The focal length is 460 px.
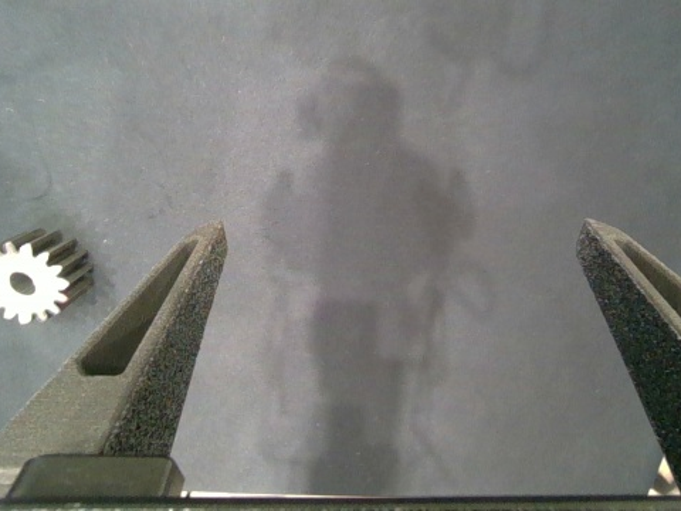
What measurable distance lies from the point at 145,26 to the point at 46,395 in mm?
246

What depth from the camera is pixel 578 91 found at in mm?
272

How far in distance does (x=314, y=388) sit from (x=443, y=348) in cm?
9.8

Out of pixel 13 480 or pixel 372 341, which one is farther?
pixel 372 341

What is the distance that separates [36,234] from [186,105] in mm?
124

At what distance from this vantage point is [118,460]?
2.49 inches

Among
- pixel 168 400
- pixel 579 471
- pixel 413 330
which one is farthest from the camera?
pixel 579 471

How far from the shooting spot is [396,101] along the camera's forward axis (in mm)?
273

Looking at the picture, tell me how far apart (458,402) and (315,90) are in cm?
24.3

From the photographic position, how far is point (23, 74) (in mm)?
267

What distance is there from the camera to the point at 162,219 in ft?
0.968

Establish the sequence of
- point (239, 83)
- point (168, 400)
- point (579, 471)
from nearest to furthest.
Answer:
point (168, 400)
point (239, 83)
point (579, 471)

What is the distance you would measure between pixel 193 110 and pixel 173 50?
3.3cm

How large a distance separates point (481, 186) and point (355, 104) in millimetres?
95

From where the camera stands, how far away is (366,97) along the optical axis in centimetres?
27.2

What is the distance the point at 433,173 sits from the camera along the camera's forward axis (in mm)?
287

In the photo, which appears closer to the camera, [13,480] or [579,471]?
[13,480]

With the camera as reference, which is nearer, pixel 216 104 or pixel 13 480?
pixel 13 480

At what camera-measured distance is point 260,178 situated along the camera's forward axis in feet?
0.942

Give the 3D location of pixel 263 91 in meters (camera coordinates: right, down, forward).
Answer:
(-0.045, -0.096, 0.271)

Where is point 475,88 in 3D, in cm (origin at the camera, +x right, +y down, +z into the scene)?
(8.1, -9.9, 27.1)

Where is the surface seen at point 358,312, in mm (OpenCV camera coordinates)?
(13, 40, 318)

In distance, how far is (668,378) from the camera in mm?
84
